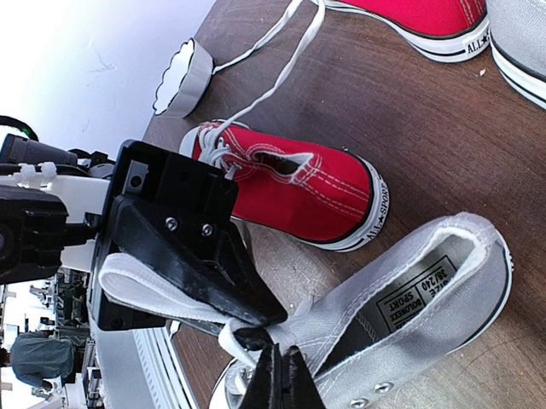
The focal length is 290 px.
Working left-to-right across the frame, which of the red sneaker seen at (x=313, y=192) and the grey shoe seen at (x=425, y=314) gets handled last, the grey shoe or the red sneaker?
The grey shoe
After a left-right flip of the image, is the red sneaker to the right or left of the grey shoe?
Right
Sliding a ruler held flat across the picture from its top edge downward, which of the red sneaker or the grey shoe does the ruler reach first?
The red sneaker
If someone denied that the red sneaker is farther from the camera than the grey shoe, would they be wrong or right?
Wrong
